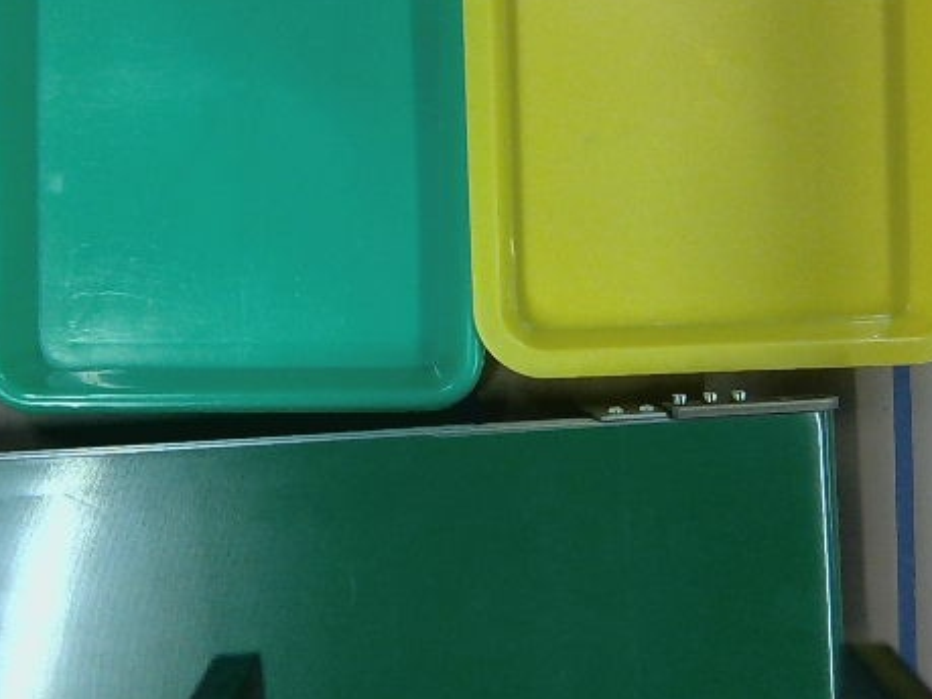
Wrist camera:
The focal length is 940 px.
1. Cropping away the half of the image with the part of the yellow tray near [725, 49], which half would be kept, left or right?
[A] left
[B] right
[A]
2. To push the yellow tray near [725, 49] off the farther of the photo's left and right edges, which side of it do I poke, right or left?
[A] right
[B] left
[A]
